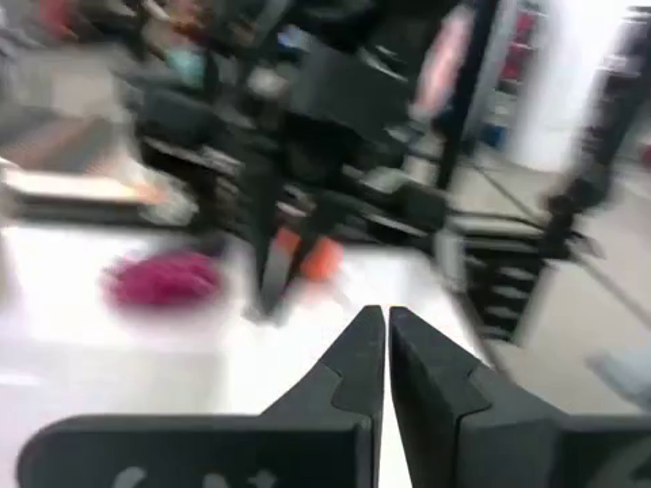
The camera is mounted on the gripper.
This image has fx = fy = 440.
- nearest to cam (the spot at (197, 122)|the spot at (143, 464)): the spot at (143, 464)
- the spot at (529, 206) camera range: 128 in
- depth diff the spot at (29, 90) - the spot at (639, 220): 26 in
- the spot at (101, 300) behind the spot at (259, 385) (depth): 3 in
